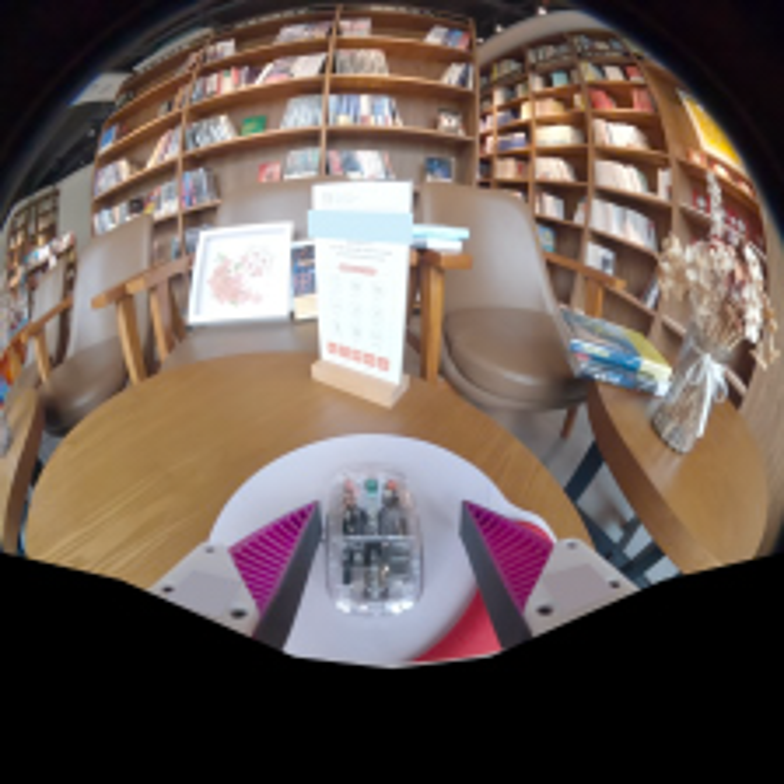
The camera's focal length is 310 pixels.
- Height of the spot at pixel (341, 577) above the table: 3.0 cm.
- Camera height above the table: 20.1 cm.
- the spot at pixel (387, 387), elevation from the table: 1.6 cm.
